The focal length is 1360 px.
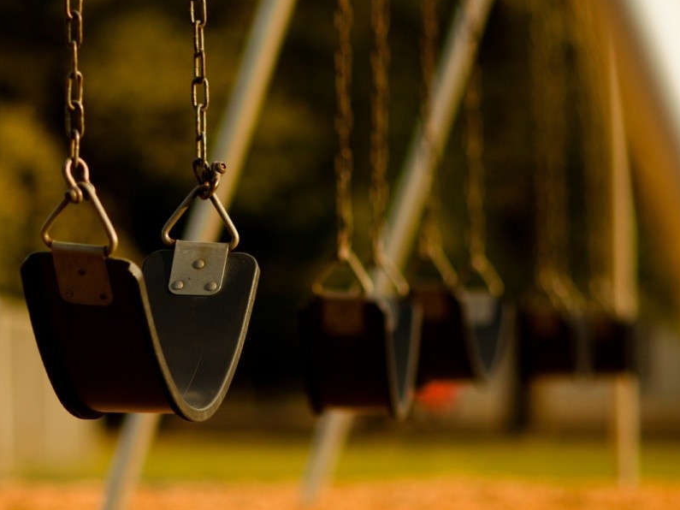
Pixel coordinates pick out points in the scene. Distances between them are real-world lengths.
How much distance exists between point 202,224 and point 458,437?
573 inches

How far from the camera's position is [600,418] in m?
24.7

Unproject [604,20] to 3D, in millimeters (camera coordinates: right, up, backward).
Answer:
(438, 393, -2369)

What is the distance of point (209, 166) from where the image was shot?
10.5 feet

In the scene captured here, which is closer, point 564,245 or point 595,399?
point 564,245

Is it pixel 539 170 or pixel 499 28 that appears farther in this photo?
pixel 499 28

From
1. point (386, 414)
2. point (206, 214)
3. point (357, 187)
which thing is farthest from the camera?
point (357, 187)

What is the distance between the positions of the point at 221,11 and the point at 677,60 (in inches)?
575

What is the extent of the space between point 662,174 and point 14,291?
1482 cm

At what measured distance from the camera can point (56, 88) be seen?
1670 centimetres

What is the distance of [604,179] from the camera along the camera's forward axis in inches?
552

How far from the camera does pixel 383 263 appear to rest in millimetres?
4231

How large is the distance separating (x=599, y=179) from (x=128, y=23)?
5.96m

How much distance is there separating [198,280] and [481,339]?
230 cm

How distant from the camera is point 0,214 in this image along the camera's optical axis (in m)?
14.1

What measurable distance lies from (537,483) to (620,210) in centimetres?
221

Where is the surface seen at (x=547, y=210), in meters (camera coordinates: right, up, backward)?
(1.01, 0.22, -6.89)

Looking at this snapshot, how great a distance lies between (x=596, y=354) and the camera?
6787 millimetres

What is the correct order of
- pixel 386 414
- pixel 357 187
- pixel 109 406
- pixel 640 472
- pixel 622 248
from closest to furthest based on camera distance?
pixel 109 406 → pixel 386 414 → pixel 622 248 → pixel 640 472 → pixel 357 187

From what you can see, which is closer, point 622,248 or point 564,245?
point 622,248

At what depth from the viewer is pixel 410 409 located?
4.33 meters

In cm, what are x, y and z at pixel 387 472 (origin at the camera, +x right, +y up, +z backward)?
(48, -220, -1383)

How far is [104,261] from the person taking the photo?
2637 mm
